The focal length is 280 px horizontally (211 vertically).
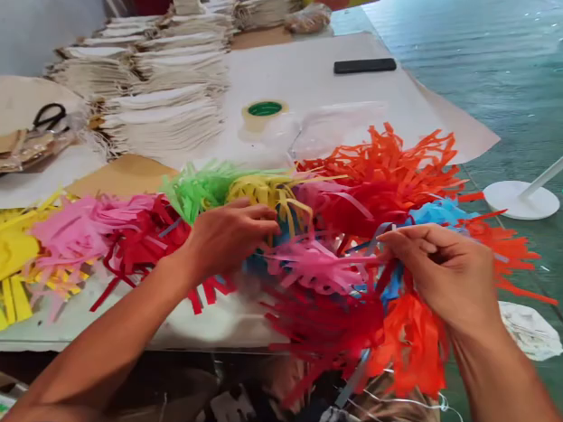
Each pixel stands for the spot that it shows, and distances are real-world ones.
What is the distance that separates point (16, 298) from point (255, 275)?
1.295ft

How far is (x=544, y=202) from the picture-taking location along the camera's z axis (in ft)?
4.795

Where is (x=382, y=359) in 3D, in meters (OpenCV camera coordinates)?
(0.114, 0.223, 0.316)

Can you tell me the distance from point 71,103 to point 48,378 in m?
0.806

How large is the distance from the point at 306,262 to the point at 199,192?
8.32 inches

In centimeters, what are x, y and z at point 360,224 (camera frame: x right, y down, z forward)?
(10.8, 2.6, 40.6)

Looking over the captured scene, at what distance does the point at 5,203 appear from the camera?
55.8 centimetres

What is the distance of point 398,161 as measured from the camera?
0.533 metres

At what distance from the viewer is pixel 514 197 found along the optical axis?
1.432 meters

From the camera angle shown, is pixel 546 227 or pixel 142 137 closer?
pixel 142 137

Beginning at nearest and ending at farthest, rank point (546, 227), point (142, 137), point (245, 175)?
1. point (245, 175)
2. point (142, 137)
3. point (546, 227)

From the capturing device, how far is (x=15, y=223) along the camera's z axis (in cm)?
47.5

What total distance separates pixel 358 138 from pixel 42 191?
67.5cm

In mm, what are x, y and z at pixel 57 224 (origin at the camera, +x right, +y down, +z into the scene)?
(-380, 29, 451)

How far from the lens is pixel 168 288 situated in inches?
11.00

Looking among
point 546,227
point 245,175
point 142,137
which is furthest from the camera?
point 546,227

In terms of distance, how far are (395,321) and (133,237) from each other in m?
0.389

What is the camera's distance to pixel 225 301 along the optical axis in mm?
381

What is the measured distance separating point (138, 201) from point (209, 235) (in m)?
0.247

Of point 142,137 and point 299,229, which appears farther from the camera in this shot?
point 142,137

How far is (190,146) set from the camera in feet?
2.007

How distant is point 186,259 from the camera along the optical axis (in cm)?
29.4

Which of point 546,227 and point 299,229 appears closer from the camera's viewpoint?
point 299,229
